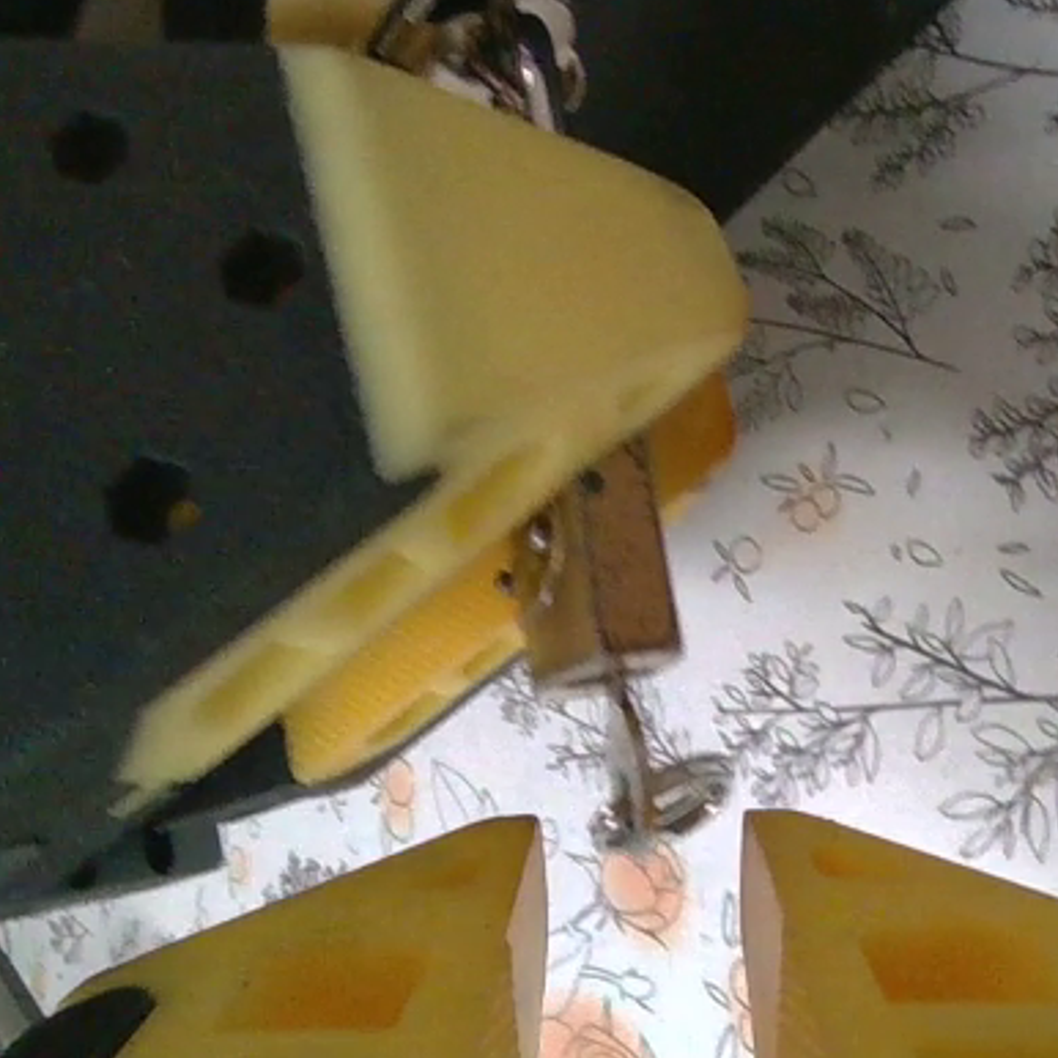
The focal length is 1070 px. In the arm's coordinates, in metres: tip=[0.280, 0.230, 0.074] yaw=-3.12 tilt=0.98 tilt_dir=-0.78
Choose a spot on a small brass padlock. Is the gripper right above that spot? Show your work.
Small brass padlock: at (604, 585)
Spot straight below the gripper: (990, 802)
Gap right in the image ~ 0.003 m
Gap up in the image ~ 0.024 m
Image right, in the arm's axes = (cos(yaw), sin(yaw)) = (cos(-3.12), sin(-3.12)) = (-1.000, -0.022)
Image up, in the arm's axes = (-sin(yaw), cos(yaw)) = (0.022, -1.000)
Move = gap right * image right + gap up * image up = 0.003 * (-1.000, -0.022) + 0.024 * (0.022, -1.000) = (-0.002, -0.024) m
Target = tip + move = (0.280, 0.230) + (-0.002, -0.024) = (0.278, 0.206) m
Length of the move = sqrt((-0.002)**2 + (-0.024)**2) = 0.024 m
Lined up (within 0.02 m)? 0.024 >= 0.02, so no
